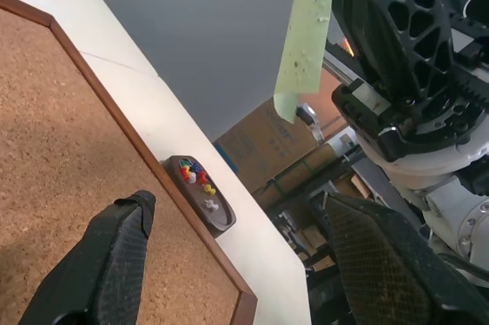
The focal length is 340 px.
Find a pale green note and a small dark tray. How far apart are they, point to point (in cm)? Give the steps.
Pale green note: at (305, 25), depth ≈ 10.5 cm
Small dark tray: at (201, 194), depth ≈ 34.2 cm
Difference across the image ≈ 7.6 cm
Depth difference = 34.2 − 10.5 = 23.7 cm
Straight-line distance = √(difference across the image² + depth difference²) = √(7.6² + 23.7²) = 24.9 cm
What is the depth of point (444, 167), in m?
0.151
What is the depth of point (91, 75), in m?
0.285
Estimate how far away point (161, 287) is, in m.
0.190
